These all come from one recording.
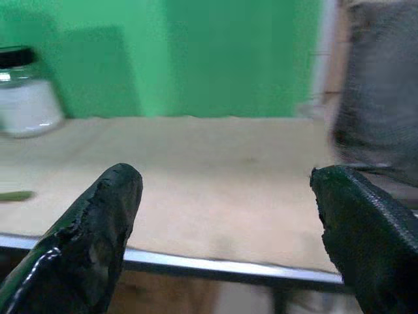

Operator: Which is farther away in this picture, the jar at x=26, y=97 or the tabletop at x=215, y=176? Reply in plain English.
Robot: The farther one is the jar.
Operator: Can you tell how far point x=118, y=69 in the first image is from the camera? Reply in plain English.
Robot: Close to 48.8 cm.
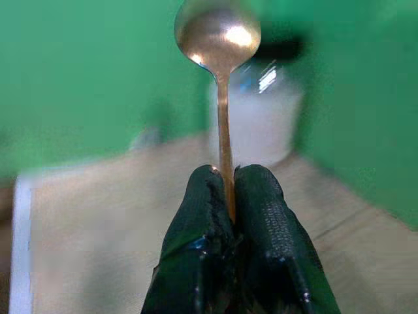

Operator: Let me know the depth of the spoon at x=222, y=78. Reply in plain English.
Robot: I'd say 11.7 cm.
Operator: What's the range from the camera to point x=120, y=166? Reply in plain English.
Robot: Close to 34.5 cm.
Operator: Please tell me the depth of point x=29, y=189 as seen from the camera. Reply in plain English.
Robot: 30.6 cm or so.
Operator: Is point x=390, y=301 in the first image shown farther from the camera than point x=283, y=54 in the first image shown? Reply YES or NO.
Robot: NO.
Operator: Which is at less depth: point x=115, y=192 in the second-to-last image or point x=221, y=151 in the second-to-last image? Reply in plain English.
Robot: point x=115, y=192 in the second-to-last image
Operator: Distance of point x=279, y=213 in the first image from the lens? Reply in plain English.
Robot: That's 28.9 cm.
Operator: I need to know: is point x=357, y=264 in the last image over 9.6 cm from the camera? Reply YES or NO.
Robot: YES.
